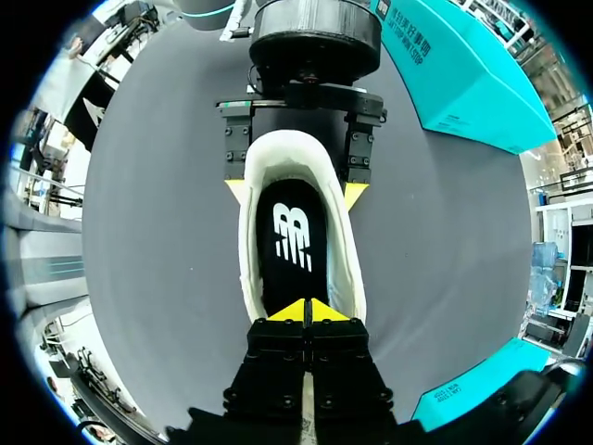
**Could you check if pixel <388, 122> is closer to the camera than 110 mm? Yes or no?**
No.

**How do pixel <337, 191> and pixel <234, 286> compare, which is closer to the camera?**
pixel <337, 191>

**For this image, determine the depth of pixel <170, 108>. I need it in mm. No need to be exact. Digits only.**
204

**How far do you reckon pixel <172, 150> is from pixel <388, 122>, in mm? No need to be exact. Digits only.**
287

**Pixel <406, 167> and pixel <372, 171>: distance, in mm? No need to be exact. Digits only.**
46

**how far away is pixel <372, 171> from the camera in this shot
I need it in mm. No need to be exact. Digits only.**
203

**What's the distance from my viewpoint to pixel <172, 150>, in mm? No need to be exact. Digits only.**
201

